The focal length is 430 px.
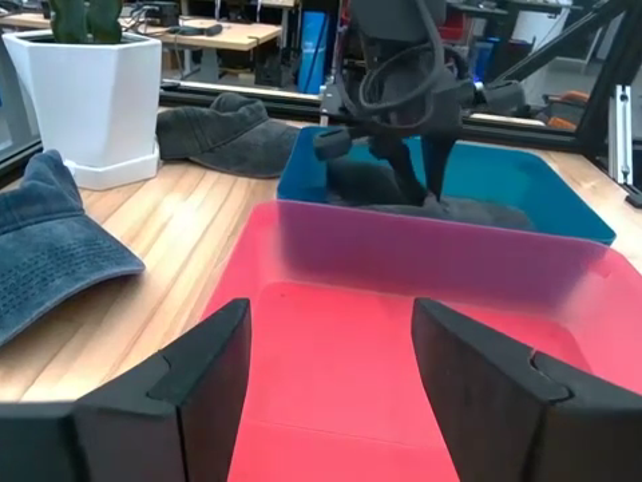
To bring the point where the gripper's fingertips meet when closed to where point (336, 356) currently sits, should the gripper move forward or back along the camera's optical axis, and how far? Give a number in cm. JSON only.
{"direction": "forward", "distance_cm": 18.2}

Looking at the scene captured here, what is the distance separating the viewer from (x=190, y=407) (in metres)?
0.061

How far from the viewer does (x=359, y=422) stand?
25.1 centimetres

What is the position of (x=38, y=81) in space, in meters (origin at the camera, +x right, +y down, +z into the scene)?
(-0.269, -0.152, 0.394)

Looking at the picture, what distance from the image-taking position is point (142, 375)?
0.065 metres

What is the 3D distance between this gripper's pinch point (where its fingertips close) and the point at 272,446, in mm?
155

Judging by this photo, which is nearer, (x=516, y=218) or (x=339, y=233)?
(x=339, y=233)

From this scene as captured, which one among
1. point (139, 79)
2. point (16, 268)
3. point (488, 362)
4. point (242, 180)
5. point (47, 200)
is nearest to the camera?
point (488, 362)

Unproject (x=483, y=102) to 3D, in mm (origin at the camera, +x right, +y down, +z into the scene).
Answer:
(134, -115, 368)

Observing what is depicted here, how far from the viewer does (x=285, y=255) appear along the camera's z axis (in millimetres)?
340

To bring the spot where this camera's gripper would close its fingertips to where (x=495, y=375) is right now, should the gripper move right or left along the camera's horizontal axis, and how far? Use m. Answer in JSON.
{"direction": "right", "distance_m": 0.025}

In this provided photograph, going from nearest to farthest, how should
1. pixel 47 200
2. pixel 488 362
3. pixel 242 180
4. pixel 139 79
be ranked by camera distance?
pixel 488 362 → pixel 47 200 → pixel 139 79 → pixel 242 180

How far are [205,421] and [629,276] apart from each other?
0.305 metres

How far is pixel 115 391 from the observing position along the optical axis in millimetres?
59

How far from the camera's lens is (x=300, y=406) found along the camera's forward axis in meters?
0.255

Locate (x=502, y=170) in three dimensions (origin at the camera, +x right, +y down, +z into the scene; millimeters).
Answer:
(194, -75, 476)

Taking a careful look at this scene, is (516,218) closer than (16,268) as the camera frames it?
No

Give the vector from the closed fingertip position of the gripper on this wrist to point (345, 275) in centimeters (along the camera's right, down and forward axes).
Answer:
(1.6, 0.7, 23.7)

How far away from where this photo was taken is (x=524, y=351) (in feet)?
0.254

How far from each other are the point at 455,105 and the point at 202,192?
0.915 feet

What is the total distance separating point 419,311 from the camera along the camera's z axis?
0.104 meters

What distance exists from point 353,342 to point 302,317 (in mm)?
42

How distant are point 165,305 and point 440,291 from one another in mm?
213

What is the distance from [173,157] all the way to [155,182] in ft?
0.205

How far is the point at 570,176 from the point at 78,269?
0.648 m

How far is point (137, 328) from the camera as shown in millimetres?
293

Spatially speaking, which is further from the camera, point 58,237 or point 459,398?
point 58,237
